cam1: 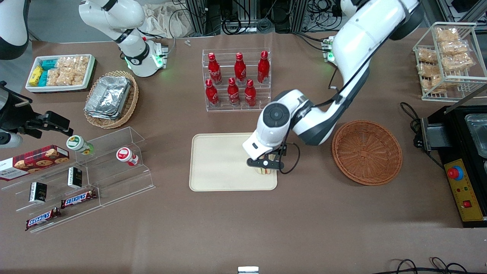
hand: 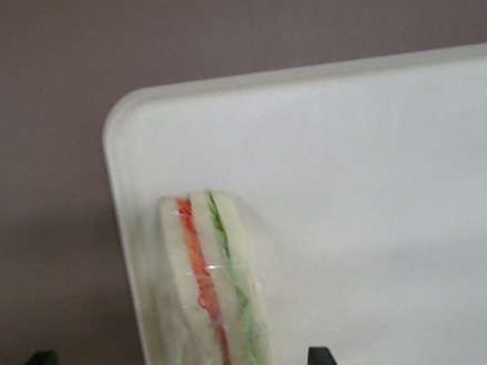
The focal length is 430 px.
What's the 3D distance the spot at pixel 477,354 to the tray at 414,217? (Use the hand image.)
Approx. 122 millimeters.
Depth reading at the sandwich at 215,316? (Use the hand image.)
Approx. 242 millimeters.
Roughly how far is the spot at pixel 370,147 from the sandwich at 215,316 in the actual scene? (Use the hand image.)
Approx. 157 millimeters.
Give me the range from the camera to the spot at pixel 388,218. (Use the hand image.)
Approx. 305 millimeters.
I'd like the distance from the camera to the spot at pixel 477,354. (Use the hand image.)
Approx. 318 millimeters.
